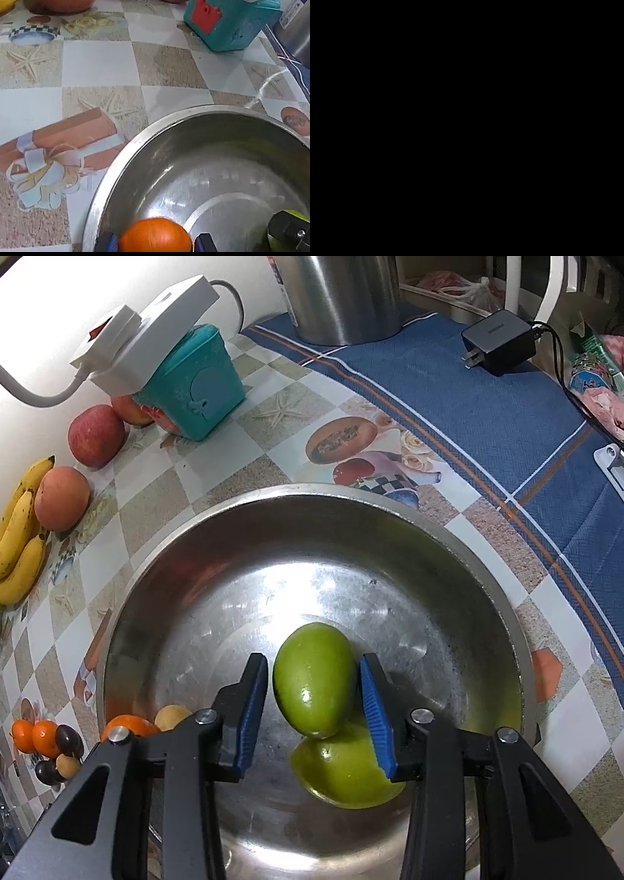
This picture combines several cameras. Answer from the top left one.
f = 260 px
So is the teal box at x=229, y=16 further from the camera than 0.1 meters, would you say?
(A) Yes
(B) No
A
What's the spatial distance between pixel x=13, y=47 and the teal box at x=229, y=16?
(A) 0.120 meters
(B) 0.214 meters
B
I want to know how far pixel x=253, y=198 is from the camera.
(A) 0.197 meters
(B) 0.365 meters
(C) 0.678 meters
A
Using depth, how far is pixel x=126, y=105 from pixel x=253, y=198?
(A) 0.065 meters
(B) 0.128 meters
B
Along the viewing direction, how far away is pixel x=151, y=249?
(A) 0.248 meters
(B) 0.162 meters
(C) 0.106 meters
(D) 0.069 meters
C
